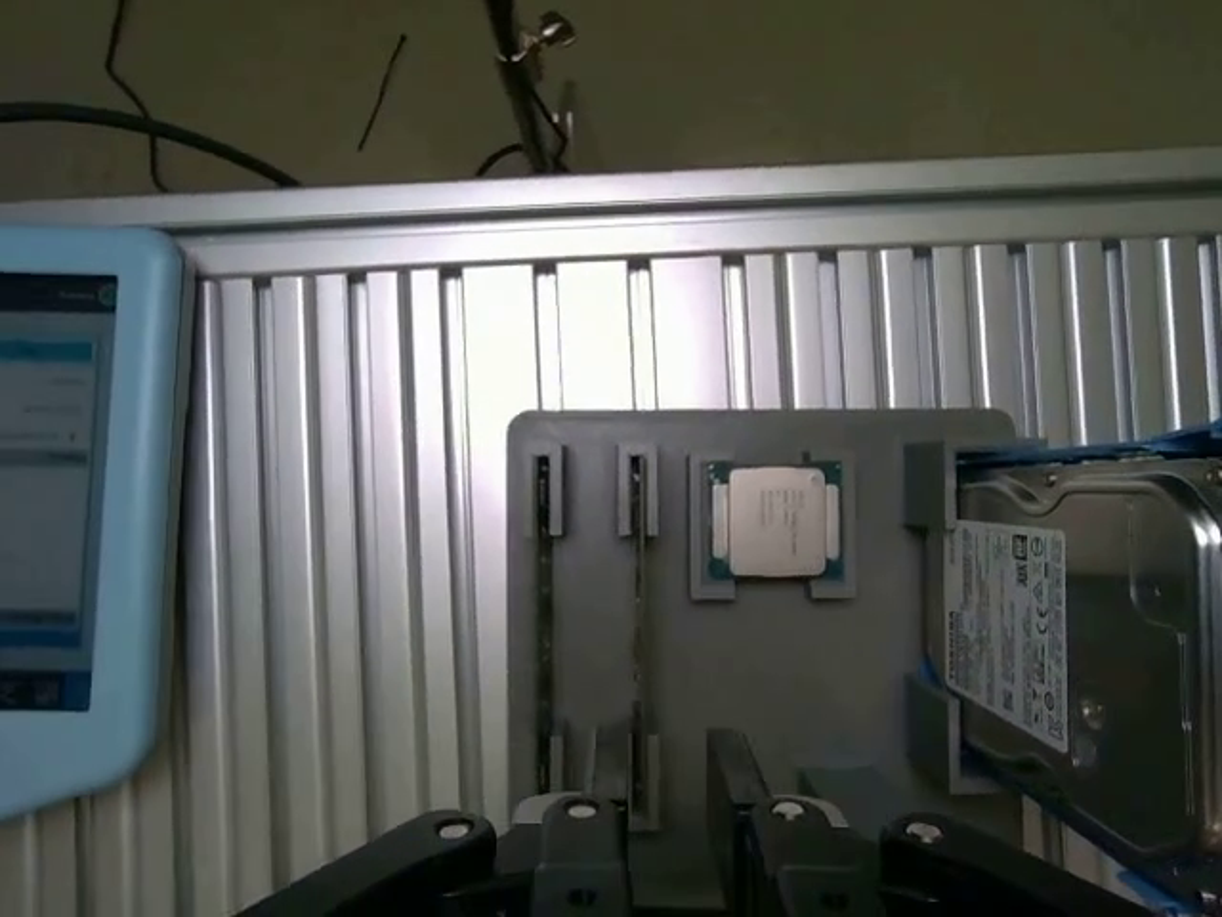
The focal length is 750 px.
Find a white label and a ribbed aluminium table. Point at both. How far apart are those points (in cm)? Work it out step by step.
White label: at (1054, 640), depth ≈ 20.9 cm
Ribbed aluminium table: at (344, 572), depth ≈ 31.4 cm
Offset across the image ≈ 23.6 cm
Depth offset = 31.4 − 20.9 = 10.5 cm
Straight-line distance = √(offset across the image² + depth offset²) = √(23.6² + 10.5²) = 25.8 cm
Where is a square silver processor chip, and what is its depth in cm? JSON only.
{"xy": [772, 520], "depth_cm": 29.1}
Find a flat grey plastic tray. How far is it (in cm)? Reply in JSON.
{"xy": [764, 688], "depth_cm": 30.2}
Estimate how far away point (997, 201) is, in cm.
31.9
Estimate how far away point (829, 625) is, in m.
0.303
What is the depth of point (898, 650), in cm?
30.2
